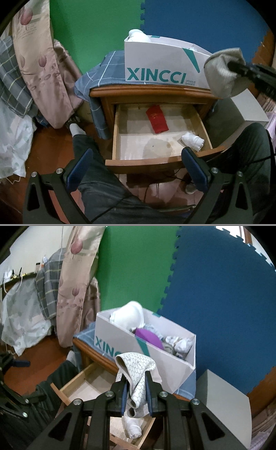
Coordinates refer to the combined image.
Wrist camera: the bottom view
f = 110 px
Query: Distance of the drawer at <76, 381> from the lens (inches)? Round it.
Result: Its depth is about 16 in.
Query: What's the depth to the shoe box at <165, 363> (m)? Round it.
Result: Maybe 0.23 m.
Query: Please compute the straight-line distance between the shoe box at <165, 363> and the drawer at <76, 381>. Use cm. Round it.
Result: Approximately 39 cm.
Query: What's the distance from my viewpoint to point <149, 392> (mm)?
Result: Roughly 82 mm.
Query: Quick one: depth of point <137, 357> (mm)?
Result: That's 122 mm.
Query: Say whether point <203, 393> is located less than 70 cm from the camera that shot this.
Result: yes
